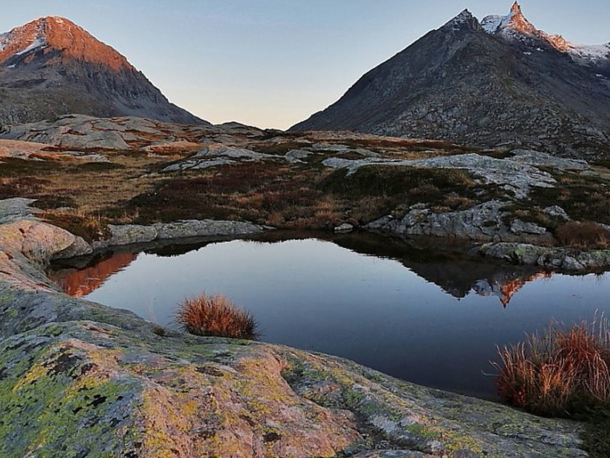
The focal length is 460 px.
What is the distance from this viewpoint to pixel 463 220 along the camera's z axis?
3182cm

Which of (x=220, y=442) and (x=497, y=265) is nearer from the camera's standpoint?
(x=220, y=442)

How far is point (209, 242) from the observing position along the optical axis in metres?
31.6

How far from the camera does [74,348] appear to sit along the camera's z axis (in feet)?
18.3

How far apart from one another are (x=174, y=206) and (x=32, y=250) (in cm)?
1735

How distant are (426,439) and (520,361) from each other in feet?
17.9

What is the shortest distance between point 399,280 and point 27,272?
48.5 feet

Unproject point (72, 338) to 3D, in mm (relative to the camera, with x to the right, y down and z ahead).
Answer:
(-2978, 1415, 6114)

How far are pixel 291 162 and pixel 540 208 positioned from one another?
136 ft

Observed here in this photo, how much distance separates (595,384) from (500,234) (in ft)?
72.8

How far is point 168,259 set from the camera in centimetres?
2667

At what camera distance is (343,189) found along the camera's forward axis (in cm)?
4532

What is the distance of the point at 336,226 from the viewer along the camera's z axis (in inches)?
1403

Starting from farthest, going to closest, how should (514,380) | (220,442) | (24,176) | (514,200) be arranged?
1. (24,176)
2. (514,200)
3. (514,380)
4. (220,442)

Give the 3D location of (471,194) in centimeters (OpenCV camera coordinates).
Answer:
(1355, -277, 3619)

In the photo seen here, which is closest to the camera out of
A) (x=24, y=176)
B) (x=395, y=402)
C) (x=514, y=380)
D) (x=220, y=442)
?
(x=220, y=442)

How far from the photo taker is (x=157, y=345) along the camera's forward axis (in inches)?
310

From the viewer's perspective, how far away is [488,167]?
44764 millimetres

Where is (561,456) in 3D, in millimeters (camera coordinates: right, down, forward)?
(3645, 3236, 6087)

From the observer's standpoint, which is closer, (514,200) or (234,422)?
(234,422)

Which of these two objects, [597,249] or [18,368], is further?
[597,249]

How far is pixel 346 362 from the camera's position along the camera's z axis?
33.6ft

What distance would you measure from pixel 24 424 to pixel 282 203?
3712 centimetres
